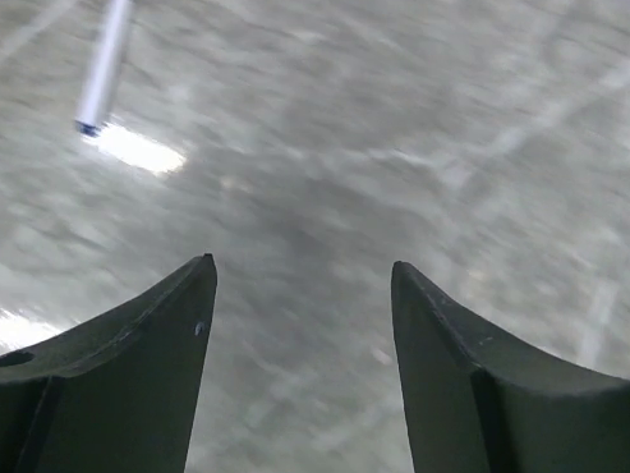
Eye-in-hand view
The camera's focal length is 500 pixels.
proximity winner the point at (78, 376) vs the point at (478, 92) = the point at (78, 376)
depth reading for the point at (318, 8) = 10.8 inches
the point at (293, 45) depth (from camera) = 10.8 inches
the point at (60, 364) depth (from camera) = 2.9 inches
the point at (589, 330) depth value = 13.5 inches
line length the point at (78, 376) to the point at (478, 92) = 11.5 inches
